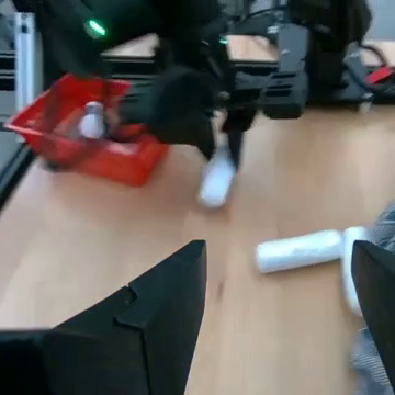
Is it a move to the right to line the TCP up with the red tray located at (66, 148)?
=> No.
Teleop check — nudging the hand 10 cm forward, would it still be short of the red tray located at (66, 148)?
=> Yes.
